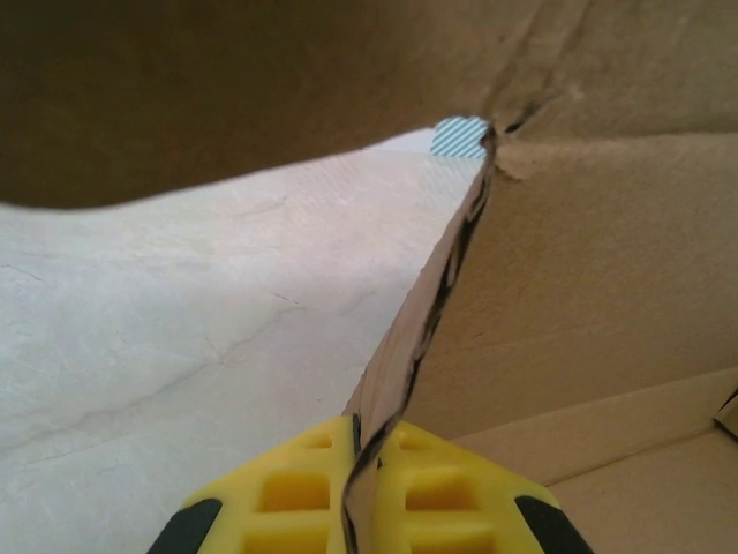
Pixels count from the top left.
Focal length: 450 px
Q1. Find the depth of the point at [47, 501]. Measure in cm. Roughly is fine.
A1. 19 cm

Q2. Find the depth of the point at [488, 338]. Measure in cm. Roughly is fine.
A2. 10 cm

Q3. Find the depth of the point at [70, 440]. Measure in cm. Roughly is fine.
A3. 21 cm

Q4. Find the depth of the point at [355, 488]. Measure in cm. Roughly is fine.
A4. 6 cm

Q5. Find the depth of the point at [527, 359]. Measure in cm. Roughly is fine.
A5. 12 cm

Q6. Find the depth of the point at [431, 446]. Measure in cm. Roughly is fine.
A6. 8 cm

Q7. I need to know if the point at [166, 357] is closer than 52 cm to the camera.
A7. yes

